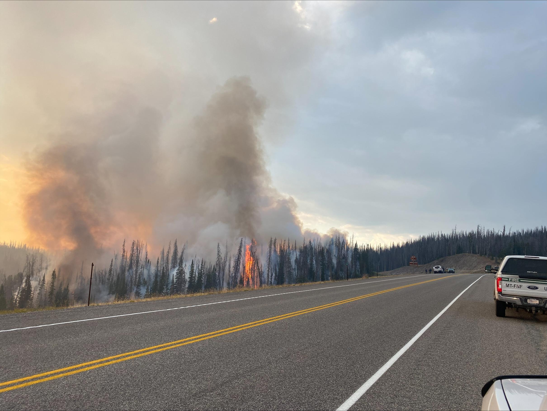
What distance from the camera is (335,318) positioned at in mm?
10203

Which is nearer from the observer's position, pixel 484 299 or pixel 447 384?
pixel 447 384

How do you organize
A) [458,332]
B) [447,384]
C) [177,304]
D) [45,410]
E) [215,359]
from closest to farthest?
[45,410], [447,384], [215,359], [458,332], [177,304]

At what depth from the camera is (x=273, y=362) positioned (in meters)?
5.64

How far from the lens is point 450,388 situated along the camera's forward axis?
4.68m

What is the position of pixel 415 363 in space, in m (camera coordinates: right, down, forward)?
(2.50, 2.77, 5.78)

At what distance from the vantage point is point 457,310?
12.7 m

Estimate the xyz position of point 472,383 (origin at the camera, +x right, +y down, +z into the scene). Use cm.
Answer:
(298, 265, 490)

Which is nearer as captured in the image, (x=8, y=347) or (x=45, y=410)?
(x=45, y=410)

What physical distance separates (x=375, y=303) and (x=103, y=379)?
11.8 meters

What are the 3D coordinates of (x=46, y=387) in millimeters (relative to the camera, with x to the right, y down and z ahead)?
(-3100, 2485, 4488)

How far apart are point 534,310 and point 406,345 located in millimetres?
7894

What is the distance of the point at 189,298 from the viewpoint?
648 inches

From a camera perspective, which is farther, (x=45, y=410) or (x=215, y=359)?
(x=215, y=359)

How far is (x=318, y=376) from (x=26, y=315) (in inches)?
415

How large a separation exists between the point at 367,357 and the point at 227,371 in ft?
8.47

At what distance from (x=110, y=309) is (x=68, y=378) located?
7.88m

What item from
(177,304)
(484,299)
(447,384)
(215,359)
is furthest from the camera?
(484,299)

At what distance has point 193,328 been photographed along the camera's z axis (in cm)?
852

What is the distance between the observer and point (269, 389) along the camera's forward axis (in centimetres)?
445

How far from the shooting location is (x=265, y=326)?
8742 mm

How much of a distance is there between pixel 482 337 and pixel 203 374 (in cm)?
700

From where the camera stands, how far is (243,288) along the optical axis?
23453 mm
